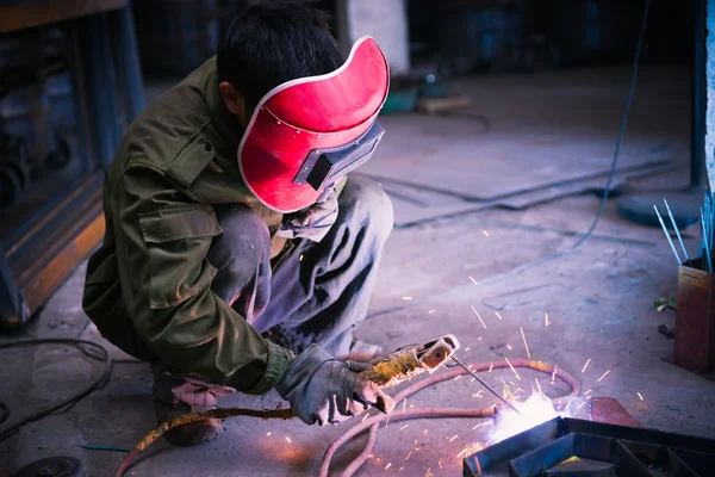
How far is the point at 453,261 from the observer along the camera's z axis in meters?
3.53

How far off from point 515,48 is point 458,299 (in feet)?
26.2

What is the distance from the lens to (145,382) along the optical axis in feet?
8.34

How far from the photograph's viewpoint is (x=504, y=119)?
22.9ft

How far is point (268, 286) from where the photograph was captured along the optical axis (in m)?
2.18

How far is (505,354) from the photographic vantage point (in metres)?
2.58

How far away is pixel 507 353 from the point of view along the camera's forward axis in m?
2.59

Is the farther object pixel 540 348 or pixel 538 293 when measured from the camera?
pixel 538 293

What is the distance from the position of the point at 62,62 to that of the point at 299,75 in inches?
193

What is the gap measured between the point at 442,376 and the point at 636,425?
632mm

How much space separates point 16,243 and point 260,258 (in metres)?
1.98

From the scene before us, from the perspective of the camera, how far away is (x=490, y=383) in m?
2.38

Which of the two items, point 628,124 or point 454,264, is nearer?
point 454,264

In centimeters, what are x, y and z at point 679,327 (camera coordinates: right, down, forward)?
(106, 29, 238)

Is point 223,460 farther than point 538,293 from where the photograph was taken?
No

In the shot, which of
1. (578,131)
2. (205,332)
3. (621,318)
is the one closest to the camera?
(205,332)

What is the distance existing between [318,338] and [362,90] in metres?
1.00

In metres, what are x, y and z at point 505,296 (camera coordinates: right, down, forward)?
(0.63, 0.24, 3.07)

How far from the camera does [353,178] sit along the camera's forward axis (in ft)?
8.18

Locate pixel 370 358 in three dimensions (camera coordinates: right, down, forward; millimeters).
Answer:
(45, 426, 2584)

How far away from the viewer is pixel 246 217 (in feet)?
6.61

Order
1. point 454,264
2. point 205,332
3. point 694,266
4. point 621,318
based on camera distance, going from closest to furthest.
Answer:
point 205,332 → point 694,266 → point 621,318 → point 454,264

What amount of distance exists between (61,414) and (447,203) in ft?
8.78
